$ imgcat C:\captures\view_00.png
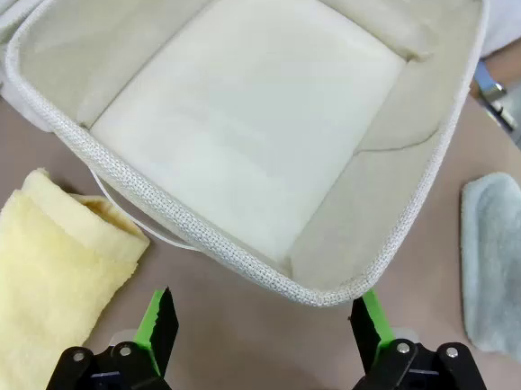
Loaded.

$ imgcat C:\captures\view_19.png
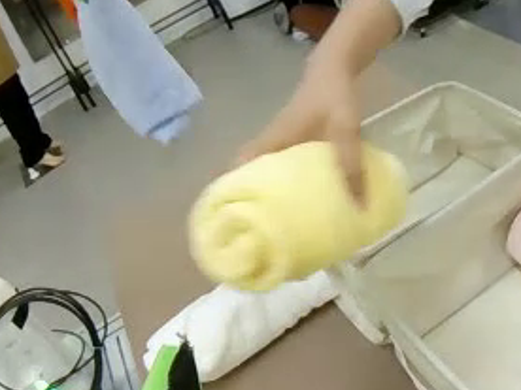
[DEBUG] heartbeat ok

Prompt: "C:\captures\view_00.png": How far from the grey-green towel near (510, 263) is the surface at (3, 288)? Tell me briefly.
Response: It comes to 38.4 cm.

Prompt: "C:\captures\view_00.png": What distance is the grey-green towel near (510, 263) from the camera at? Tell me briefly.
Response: The grey-green towel near (510, 263) sits about 22.4 cm away.

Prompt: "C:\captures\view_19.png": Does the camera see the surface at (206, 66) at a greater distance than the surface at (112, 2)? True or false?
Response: true

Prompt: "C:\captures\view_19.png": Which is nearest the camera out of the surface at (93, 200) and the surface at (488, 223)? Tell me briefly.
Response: Looks like the surface at (488, 223).

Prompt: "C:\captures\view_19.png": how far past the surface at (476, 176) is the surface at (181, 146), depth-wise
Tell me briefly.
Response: 245.7 cm more distance.

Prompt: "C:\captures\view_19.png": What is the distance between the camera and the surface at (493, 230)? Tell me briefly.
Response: Around 69.6 cm.

